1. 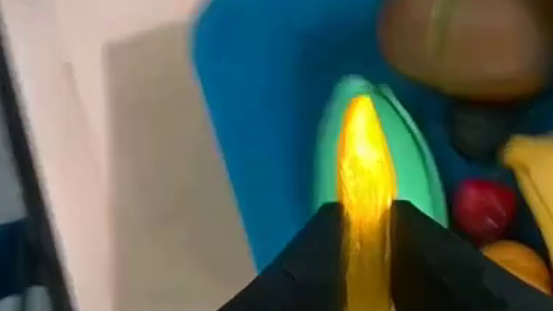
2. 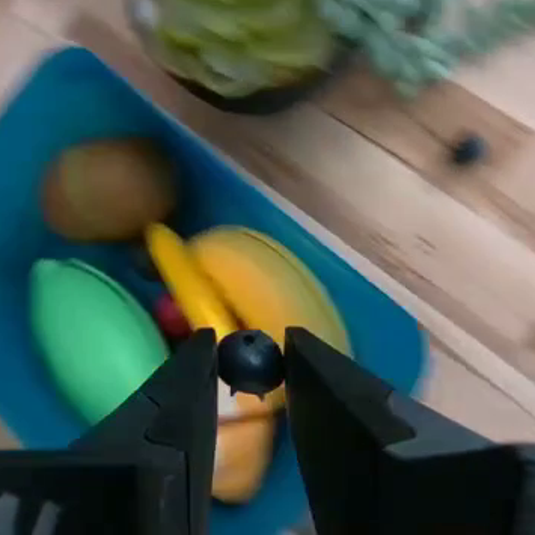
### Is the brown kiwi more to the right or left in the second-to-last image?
Right

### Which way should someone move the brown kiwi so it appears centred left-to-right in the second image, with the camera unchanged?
Right

